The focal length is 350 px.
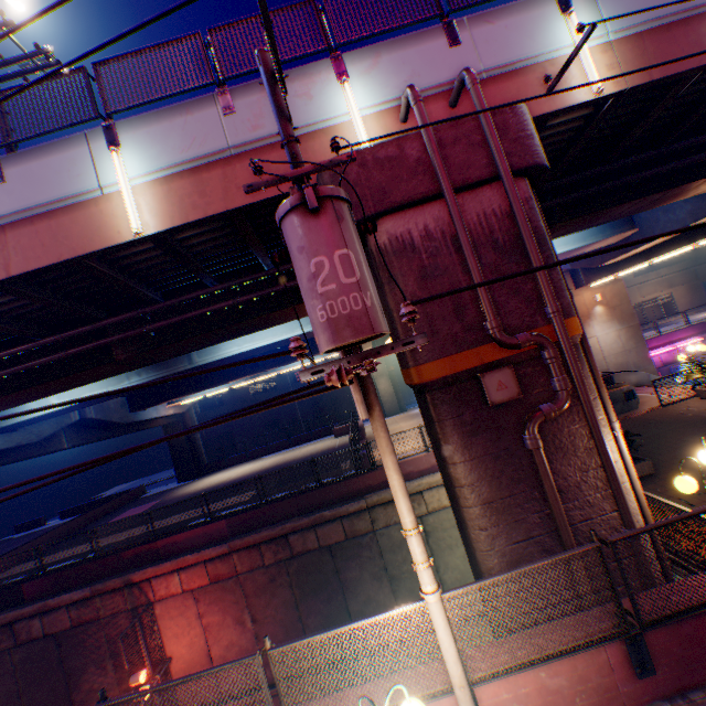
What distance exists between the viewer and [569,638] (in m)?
4.77

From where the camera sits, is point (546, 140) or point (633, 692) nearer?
point (633, 692)

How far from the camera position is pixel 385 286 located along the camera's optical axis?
6621 millimetres

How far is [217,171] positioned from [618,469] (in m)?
9.67

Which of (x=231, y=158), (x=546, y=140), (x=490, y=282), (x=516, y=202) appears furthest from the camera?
(x=546, y=140)

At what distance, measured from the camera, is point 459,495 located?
21.0 ft

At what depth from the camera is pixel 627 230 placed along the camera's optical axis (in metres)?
16.3

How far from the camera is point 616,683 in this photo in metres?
4.63

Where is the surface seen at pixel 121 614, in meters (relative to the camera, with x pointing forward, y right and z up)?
(14.85, -9.72, -11.02)

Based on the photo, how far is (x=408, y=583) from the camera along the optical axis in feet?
48.9

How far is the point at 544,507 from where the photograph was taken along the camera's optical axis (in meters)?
6.25

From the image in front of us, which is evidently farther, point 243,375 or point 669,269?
point 669,269

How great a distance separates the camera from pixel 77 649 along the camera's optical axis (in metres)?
14.8

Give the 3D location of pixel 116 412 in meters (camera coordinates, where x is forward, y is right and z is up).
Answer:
(25.47, -17.07, -4.26)

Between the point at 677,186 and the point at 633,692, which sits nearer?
the point at 633,692

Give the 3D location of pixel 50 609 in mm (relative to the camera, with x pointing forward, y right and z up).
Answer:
(14859, -12747, -10796)

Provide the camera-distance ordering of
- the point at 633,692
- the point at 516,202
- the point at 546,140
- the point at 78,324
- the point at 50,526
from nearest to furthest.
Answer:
the point at 633,692 < the point at 516,202 < the point at 546,140 < the point at 78,324 < the point at 50,526

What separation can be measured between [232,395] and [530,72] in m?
46.8

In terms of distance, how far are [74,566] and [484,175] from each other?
68.6 ft

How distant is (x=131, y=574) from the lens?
14.8 m

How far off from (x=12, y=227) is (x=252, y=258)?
202 inches

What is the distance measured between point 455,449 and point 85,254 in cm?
834

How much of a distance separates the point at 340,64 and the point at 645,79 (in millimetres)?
6493
